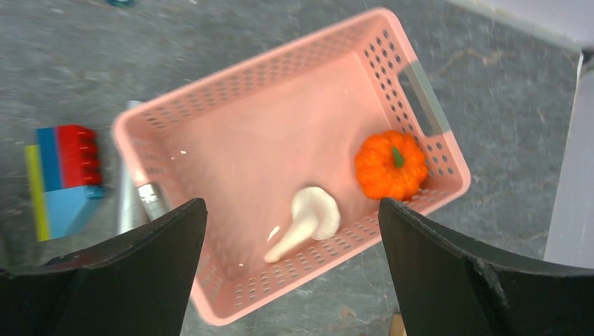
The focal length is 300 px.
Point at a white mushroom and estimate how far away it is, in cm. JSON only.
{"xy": [314, 208], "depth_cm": 34.7}
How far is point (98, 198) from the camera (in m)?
0.322
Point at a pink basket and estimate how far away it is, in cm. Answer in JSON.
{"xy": [254, 134], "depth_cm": 36.1}
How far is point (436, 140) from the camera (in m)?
0.322
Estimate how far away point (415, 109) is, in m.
0.367
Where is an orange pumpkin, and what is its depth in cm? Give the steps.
Location: (390, 166)
Edges: (355, 171), (425, 160)
Size in pixels = √((425 - 355)² + (171 - 160)²) = 71 px
True size ≈ 7.7 cm
Depth = focal length · true size / size in pixels = 300 · 7.7 / 71 = 32.5 cm
